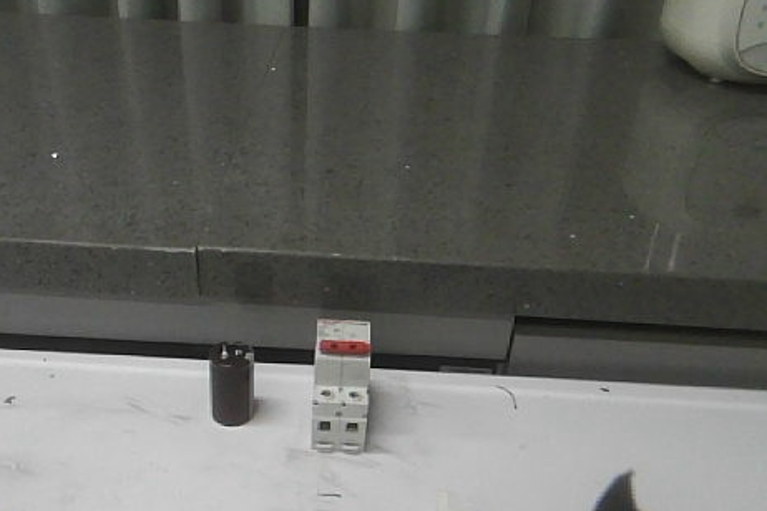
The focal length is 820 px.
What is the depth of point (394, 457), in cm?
53.6
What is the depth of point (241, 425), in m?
0.557
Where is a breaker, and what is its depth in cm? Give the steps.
Position in the image: (339, 400)
Endpoints: (337, 448), (344, 320)
Span in pixels = sqrt((344 - 337)**2 + (448 - 320)**2) = 128 px
Physical span ~ 8.3 cm
Depth = focal length * physical span / span in pixels = 820 * 8.3 / 128 = 53.2 cm
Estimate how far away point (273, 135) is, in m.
0.745
